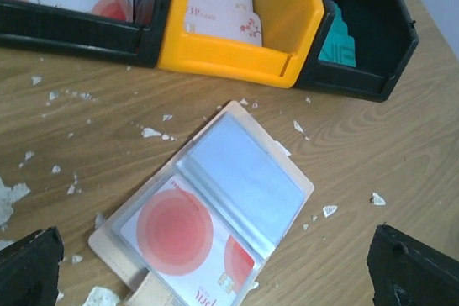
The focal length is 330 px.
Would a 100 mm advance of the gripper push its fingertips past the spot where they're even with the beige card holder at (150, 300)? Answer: Yep
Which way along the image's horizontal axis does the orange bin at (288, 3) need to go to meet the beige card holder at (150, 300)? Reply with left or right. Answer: Left
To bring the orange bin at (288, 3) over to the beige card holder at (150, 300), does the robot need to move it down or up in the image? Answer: Down
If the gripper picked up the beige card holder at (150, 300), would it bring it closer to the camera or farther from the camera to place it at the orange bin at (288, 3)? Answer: Farther
